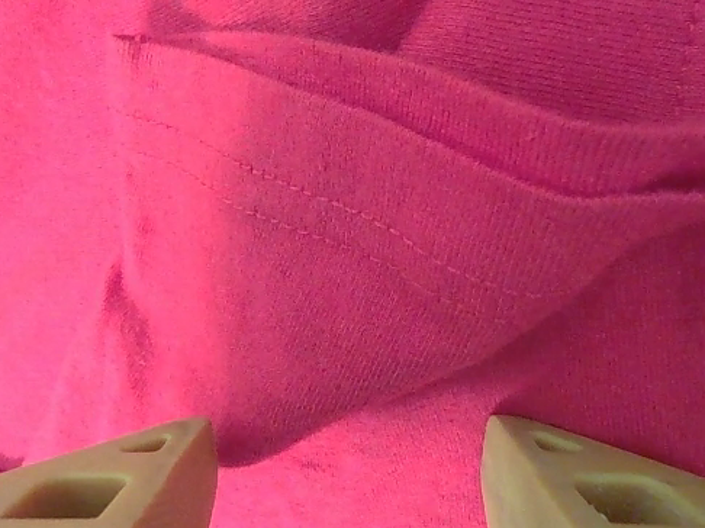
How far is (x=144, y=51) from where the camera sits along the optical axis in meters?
0.095

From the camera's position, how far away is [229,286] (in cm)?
9.6

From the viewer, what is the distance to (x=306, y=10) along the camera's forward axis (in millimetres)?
82

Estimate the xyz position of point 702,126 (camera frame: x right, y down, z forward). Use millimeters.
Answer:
(41, -16, 66)

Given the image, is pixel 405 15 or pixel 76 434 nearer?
pixel 405 15

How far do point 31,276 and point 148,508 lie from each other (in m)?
0.088

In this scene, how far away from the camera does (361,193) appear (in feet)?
0.271

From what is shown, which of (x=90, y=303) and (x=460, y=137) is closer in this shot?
(x=460, y=137)

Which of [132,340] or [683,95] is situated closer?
[683,95]

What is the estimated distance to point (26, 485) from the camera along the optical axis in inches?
2.76

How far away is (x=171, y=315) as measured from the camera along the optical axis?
0.108 m

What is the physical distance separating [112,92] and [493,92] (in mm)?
71

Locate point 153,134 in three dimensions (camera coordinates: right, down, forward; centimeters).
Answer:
(-3.5, -2.3, 9.8)

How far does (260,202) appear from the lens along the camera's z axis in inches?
3.51

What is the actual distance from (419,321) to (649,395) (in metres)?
0.033

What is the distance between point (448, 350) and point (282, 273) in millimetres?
28

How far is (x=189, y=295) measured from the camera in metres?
0.103

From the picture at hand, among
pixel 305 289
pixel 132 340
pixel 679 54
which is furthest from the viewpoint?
pixel 132 340

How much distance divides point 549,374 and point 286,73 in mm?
59

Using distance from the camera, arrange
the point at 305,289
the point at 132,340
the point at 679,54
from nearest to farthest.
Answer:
the point at 679,54 → the point at 305,289 → the point at 132,340

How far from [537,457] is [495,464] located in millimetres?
13

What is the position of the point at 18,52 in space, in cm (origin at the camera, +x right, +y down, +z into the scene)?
(-6.8, -4.3, 11.2)

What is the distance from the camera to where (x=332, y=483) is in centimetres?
11.0
